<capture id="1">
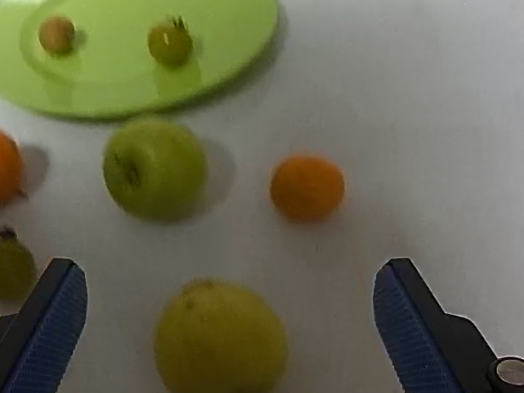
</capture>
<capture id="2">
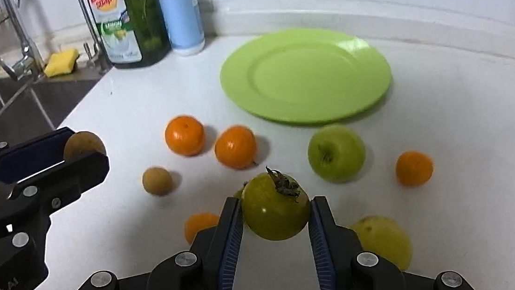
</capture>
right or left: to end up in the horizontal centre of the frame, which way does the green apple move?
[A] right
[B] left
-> B
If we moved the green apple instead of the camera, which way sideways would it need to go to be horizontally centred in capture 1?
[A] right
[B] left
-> A
